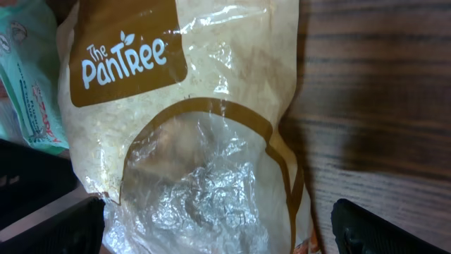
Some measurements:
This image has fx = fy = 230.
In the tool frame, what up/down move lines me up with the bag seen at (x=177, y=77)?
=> Up: 51 millimeters.
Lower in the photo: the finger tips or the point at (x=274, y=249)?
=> The point at (x=274, y=249).
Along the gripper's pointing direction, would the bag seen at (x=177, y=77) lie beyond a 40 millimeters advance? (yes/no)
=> No.
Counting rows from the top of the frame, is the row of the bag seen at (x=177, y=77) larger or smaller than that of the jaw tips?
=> Smaller.
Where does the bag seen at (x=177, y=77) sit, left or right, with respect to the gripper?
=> left
